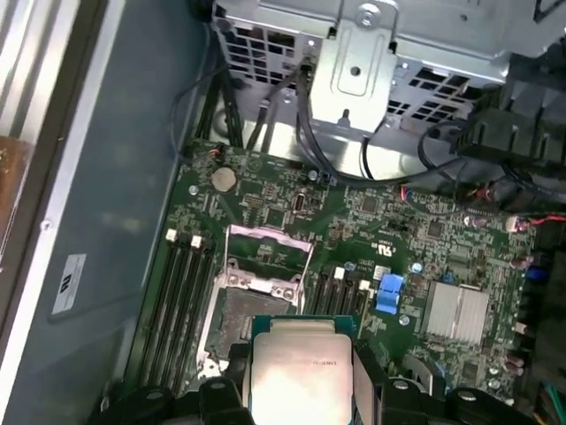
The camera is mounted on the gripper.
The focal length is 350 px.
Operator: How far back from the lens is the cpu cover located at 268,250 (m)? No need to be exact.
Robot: 0.29 m
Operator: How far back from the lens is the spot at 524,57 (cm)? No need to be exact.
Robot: 22 cm
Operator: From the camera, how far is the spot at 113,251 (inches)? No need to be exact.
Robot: 8 in
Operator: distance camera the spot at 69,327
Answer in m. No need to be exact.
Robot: 0.19 m
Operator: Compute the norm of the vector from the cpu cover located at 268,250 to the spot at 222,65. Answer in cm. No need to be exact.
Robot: 16 cm
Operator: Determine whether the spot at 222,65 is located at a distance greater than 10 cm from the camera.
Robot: yes
